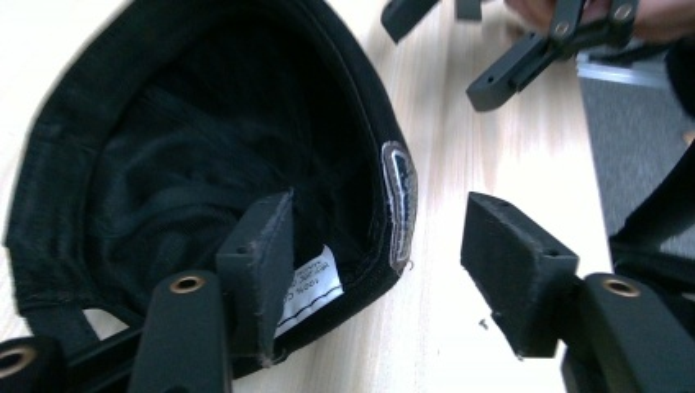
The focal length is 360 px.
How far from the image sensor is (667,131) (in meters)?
1.08

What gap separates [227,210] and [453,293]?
129 mm

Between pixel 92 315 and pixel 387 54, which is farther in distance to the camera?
pixel 387 54

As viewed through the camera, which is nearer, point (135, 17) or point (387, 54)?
point (135, 17)

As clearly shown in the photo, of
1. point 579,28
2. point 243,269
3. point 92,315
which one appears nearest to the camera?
point 243,269

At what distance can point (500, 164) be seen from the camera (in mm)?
226

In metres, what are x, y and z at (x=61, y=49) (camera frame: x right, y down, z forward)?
(-0.219, -0.113, 0.270)

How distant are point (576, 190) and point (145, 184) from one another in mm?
253

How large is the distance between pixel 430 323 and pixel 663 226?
0.37m

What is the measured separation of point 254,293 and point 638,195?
1.23 meters

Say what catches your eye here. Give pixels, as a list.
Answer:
- white care tag [315, 287]

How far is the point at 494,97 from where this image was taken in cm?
17.2

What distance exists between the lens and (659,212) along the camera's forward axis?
15.26 inches

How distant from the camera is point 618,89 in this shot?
1157 millimetres

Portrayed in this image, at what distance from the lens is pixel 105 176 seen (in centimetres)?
19.4

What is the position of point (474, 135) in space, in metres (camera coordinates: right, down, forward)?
(0.084, -0.041, 0.236)

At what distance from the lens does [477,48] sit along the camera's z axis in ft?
0.89

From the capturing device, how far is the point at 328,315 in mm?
125
